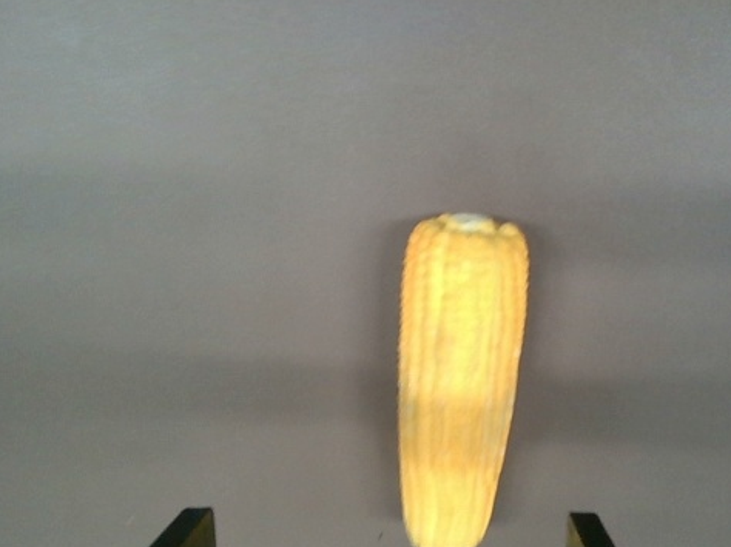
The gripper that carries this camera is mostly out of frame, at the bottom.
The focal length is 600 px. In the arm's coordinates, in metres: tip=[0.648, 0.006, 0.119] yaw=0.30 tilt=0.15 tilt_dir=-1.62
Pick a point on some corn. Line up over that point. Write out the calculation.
Corn: pixel (461, 384)
Going straight down, the gripper lands at: (417, 406)
Gap right in the image ≈ 0.018 m
Gap up in the image ≈ 0.011 m
Image right, in the arm's axes = (cos(yaw), sin(yaw)) = (cos(0.30), sin(0.30)) = (0.955, 0.296)
Image up, in the arm's axes = (-sin(yaw), cos(yaw)) = (-0.296, 0.955)
Move = gap right × image right + gap up × image up = 0.018 × (0.955, 0.296) + 0.011 × (-0.296, 0.955) = (0.014, 0.016) m
Goal = tip + move = (0.648, 0.006) + (0.014, 0.016) = (0.662, 0.022) m
Distance to move = √(0.014² + 0.016²) = 0.021 m
Lined up already (within 0.02 m)? 0.021 ≥ 0.02, so no
